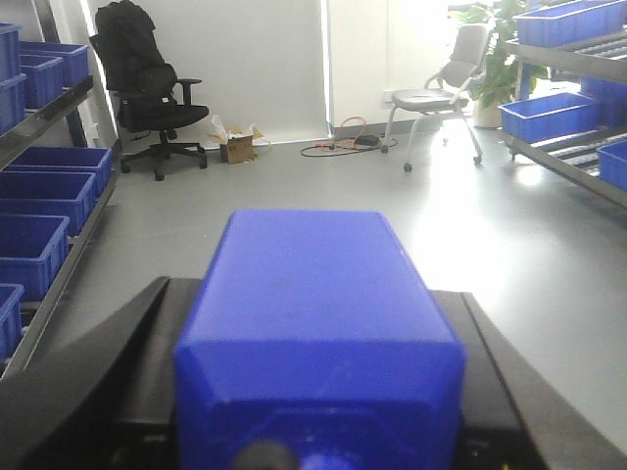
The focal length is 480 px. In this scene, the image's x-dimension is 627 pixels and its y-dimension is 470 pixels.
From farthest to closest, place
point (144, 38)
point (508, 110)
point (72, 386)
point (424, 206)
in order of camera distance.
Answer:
point (144, 38)
point (508, 110)
point (424, 206)
point (72, 386)

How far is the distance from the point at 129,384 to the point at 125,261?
2365 millimetres

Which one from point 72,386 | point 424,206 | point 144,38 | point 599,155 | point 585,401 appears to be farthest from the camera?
point 144,38

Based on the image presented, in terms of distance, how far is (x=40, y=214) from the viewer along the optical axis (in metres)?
2.03

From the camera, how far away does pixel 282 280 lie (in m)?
0.09

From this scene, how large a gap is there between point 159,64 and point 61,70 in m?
1.22

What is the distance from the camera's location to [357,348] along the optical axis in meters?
0.07

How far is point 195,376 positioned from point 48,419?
0.060 feet

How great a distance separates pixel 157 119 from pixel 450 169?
195.3 cm

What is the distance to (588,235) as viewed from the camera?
86.80 inches

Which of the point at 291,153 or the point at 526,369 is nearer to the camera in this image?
the point at 526,369

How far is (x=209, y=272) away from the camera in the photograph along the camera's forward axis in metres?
0.10

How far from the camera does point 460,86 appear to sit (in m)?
3.06

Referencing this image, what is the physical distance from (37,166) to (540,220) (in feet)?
8.00

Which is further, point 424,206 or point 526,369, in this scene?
point 424,206

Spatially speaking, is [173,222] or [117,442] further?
[173,222]

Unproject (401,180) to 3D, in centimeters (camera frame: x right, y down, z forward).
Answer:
(61.6, -20.0, 299.0)

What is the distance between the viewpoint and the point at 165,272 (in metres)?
2.19

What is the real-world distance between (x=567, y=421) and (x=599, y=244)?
95.02 inches

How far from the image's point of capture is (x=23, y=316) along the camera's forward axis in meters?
1.61

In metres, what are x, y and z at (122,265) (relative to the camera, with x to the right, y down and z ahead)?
(-0.831, 0.247, 2.269)

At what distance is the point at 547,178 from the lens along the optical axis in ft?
9.26

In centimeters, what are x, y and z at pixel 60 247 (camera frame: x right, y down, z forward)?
(-89.9, 12.8, 182.3)
